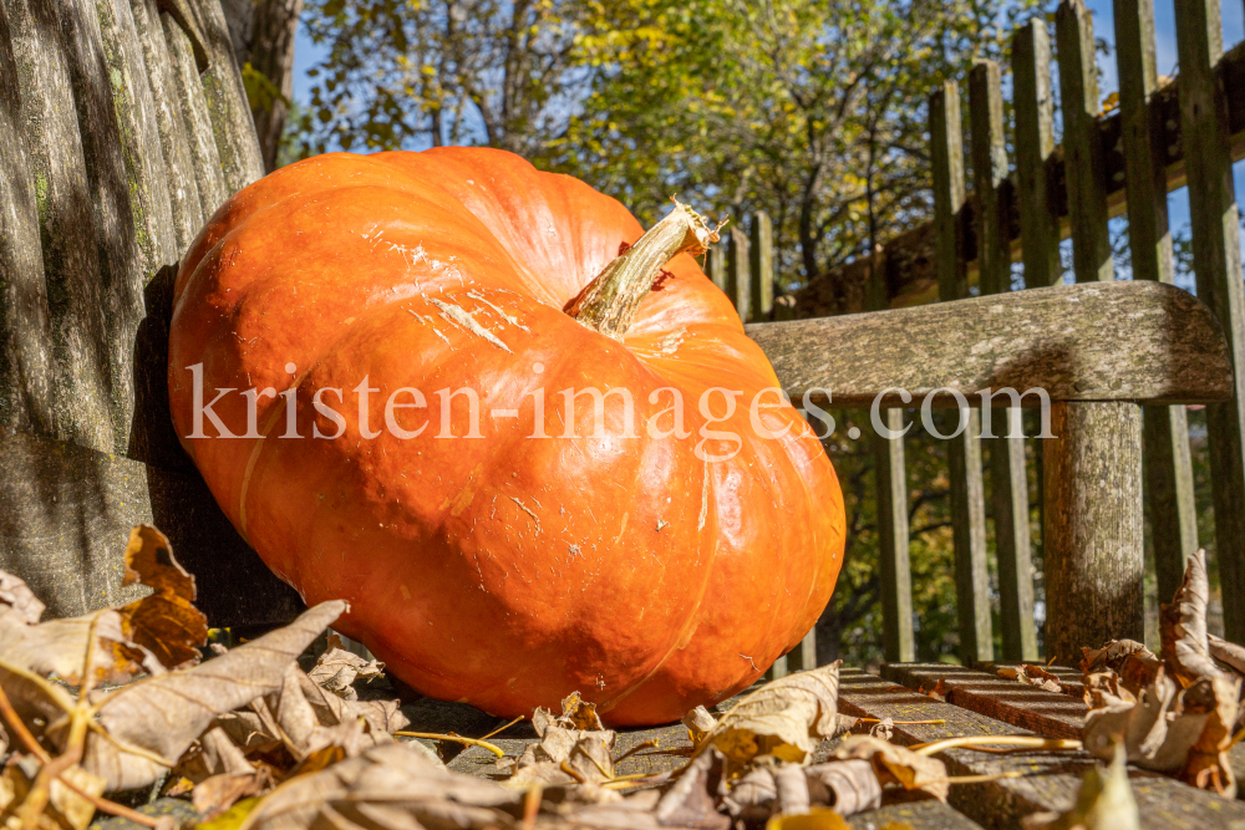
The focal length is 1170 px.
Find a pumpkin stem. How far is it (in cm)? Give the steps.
Position in the image: (639, 271)
Opposite edges: (583, 324), (700, 215)
Size in the image = sqrt((700 - 583)^2 + (324 - 215)^2) = 160 px
Actual size: about 10.0 cm
Depth = focal length * actual size / size in the image = 1170 * 10.0 / 160 = 73.1 cm
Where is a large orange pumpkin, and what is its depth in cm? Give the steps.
Position in the image: (498, 502)
Opposite edges: (199, 238), (797, 641)
Size in the image = sqrt((797 - 199)^2 + (641 - 238)^2) = 721 px
Actual size: about 39.4 cm
Depth = focal length * actual size / size in the image = 1170 * 39.4 / 721 = 63.9 cm
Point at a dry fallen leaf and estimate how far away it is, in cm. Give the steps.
Position in the image: (189, 702)
Opposite edges: (85, 767), (344, 607)
Size in the image = sqrt((344 - 85)^2 + (767 - 607)^2) = 304 px
Actual size: about 11.8 cm
Depth = focal length * actual size / size in the image = 1170 * 11.8 / 304 = 45.4 cm
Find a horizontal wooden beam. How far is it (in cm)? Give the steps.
Position in the image: (1010, 349)
Opposite edges: (771, 356), (1223, 341)
Size in the image = sqrt((1223 - 771)^2 + (356 - 341)^2) = 452 px
Actual size: about 31.9 cm
Depth = focal length * actual size / size in the image = 1170 * 31.9 / 452 = 82.6 cm
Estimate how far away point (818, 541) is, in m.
0.702
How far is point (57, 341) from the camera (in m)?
0.642
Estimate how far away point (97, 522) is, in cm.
63.4
